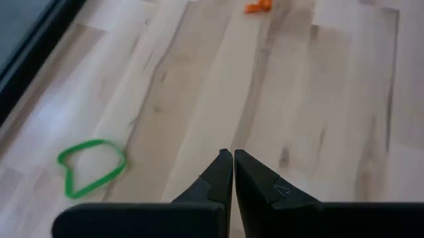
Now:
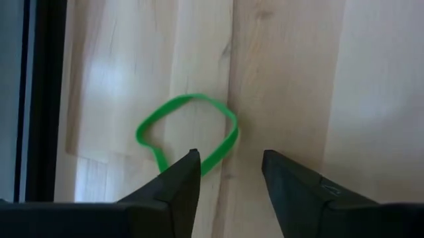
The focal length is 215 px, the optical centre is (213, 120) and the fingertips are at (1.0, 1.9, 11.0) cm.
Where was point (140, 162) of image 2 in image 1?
[50, 177]
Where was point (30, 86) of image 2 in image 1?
out of view
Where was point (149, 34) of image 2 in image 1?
[93, 100]
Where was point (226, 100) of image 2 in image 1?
[124, 148]
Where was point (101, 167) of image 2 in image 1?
[16, 176]
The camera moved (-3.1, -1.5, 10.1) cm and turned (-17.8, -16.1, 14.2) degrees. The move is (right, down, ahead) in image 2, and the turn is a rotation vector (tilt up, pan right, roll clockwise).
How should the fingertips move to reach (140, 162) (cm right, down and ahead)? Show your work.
Same point in image 1: (50, 177)
Lens distortion: small
Corrected for the turn = (50, 177) rotated by (17.8, 16.1, -14.2) degrees = (143, 131)
Disparity in y = 131 - 162 = -31 px
Pixels from centre = 131 - 120 = 11 px
Depth = (focal length * move down - pixels from centre * move ahead) / disparity = (215 * (-1.5) - 11 * 10.1) / (-31) = (-322.5 - 111.1) / (-31) = -433.6 / (-31) = 14.0 cm
Right of the camera = (x - centre x) * depth / focal length = (140 - 213) * 14.0 / 215 = -4.8 cm
Down from the camera = (y - centre y) * depth / focal length = (162 - 120) * 14.0 / 215 = 2.7 cm
Offset = (right, down, depth) - fingertips = (-4.8, 2.7, 14.0) - (1.0, 1.9, 11.0) = (-5.8, 0.8, 3.0) cm
Between the fingers? no
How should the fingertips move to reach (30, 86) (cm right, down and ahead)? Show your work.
Same point in image 1: out of view, so can't triangulate
Depth ≈ 14.4 cm
Right of the camera ≈ -12.5 cm
Down from the camera ≈ -2.3 cm
Offset = (right, down, depth) - fingertips = (-12.5, -2.3, 14.4) - (1.0, 1.9, 11.0) = (-13.5, -4.2, 3.4) cm
Between the fingers? no
